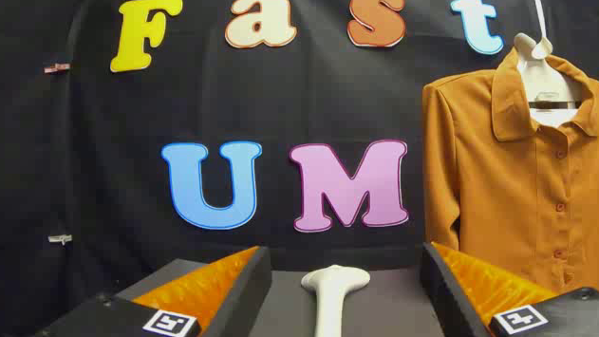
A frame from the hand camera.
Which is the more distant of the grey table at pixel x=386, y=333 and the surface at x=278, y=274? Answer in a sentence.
For the grey table at pixel x=386, y=333 versus the surface at x=278, y=274, the deeper object is the surface at x=278, y=274.
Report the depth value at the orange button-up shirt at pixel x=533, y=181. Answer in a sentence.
From the viewpoint of this photo, the orange button-up shirt at pixel x=533, y=181 is 39.0 cm away.
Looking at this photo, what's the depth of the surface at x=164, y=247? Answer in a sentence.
The camera is separated from the surface at x=164, y=247 by 99.2 cm.
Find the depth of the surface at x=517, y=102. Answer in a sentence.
Looking through the camera, the surface at x=517, y=102 is about 37.6 cm away.
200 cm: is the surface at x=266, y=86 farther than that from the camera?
no
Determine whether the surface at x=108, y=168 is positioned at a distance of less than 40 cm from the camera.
no
